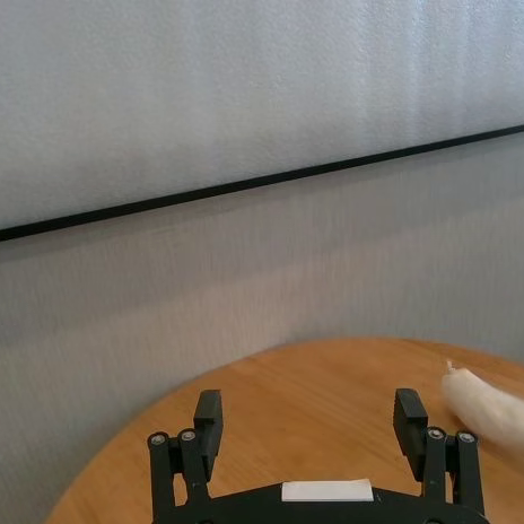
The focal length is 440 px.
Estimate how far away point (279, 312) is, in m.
0.631
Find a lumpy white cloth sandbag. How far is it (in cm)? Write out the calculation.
Pixel: (520, 424)
Edge pixels: (495, 441), (516, 398)
Span in the image = sqrt((516 - 495)^2 + (441 - 398)^2) = 48 px
Physical span ≈ 4.8 cm
Depth = focal length * physical span / span in the image = 440 * 4.8 / 48 = 44.0 cm
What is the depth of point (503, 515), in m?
0.366
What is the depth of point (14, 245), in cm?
44.2
